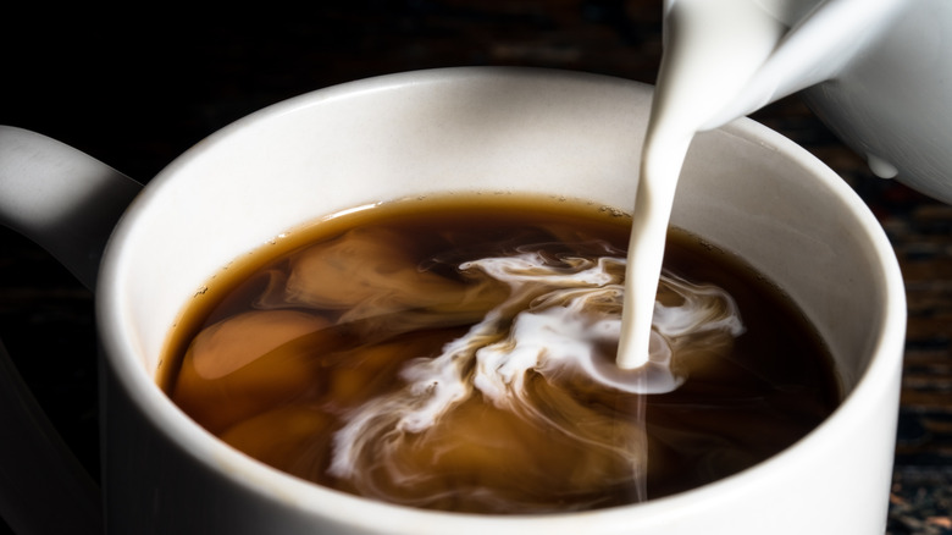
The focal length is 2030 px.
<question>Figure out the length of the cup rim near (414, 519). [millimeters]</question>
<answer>82</answer>
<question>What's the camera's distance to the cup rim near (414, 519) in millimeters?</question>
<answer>194</answer>
